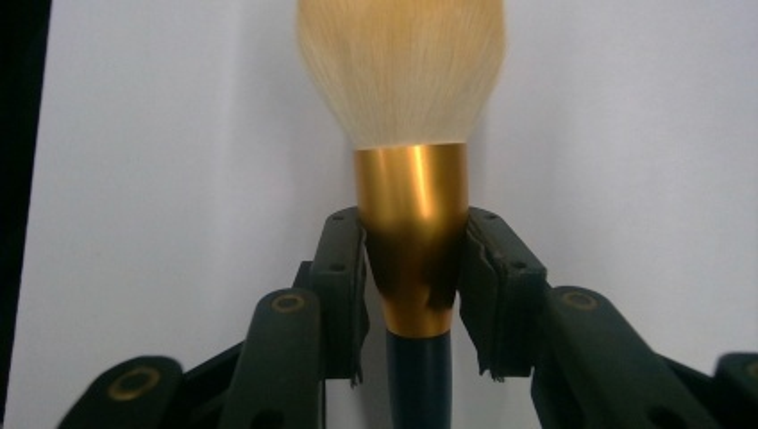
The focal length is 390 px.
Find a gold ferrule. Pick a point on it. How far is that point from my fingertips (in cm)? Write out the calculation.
Where the fingertips would meet: pixel (409, 236), depth ≈ 11.2 cm
Gold ferrule: pixel (412, 176), depth ≈ 8.5 cm
Forward = object depth - fingertip depth = 8.5 - 11.2 = -2.7 cm
Right of the fingertips ≈ -0.1 cm
Down from the fingertips ≈ -1.5 cm
Straight-line distance = √(forward² + right² + down²) = √((-2.7)² + (-0.1)² + (-1.5)²) = 3.1 cm
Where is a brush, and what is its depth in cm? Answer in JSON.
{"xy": [403, 56], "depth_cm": 8.4}
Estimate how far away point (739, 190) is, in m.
0.146
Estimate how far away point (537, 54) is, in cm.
13.8
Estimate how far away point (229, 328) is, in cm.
12.4
